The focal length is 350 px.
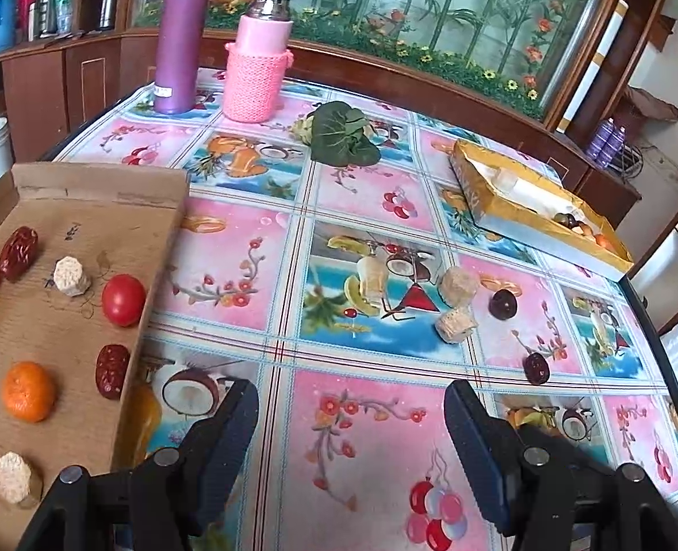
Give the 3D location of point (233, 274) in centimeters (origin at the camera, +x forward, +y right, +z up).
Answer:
(25.3, -7.7, 0.1)

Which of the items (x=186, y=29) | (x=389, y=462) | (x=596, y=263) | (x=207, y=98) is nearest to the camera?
(x=389, y=462)

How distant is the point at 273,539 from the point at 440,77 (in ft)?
4.711

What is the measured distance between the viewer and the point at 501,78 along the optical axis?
1180mm

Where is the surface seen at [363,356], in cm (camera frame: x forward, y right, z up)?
(23.2, 1.6, -5.4)

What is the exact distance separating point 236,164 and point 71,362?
0.262 meters

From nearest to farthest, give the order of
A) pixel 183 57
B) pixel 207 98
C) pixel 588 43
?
pixel 183 57 → pixel 207 98 → pixel 588 43

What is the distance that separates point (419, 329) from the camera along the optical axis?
0.261 m

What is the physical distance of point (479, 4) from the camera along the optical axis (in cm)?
98.6

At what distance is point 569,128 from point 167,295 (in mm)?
1813

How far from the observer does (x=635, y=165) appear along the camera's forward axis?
1.204 m

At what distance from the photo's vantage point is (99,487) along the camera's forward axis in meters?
0.061

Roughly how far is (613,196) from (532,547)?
1.770 metres

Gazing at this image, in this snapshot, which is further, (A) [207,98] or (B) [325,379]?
(A) [207,98]

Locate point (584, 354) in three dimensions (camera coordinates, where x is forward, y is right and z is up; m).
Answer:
(0.293, 0.252, -0.079)

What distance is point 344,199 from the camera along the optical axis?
0.355 meters

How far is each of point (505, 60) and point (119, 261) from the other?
152.1 cm

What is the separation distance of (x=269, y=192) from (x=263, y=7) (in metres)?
0.246

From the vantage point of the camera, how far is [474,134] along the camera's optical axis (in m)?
0.595

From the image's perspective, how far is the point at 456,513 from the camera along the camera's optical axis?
16.6 centimetres

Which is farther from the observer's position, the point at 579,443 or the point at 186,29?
the point at 186,29

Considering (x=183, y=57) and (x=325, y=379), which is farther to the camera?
(x=183, y=57)

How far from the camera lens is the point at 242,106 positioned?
412 millimetres
